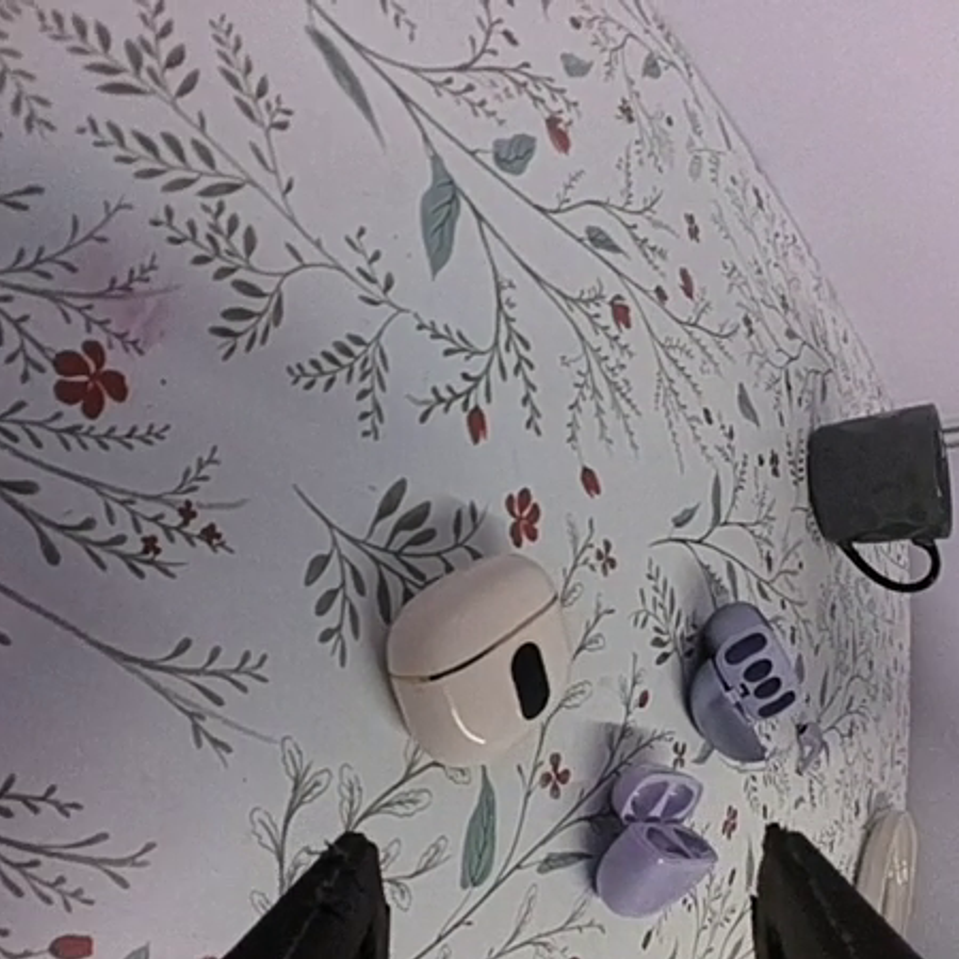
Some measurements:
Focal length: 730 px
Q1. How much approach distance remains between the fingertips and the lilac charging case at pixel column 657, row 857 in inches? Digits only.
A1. 3.0

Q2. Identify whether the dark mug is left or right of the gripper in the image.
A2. right

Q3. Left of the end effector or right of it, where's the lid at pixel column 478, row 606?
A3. left

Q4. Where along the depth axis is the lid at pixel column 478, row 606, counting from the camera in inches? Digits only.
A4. 6.4

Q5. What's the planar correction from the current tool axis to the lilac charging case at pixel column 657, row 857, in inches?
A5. 1.0 to the right, 3.9 down

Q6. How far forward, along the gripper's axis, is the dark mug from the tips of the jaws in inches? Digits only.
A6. 13.2

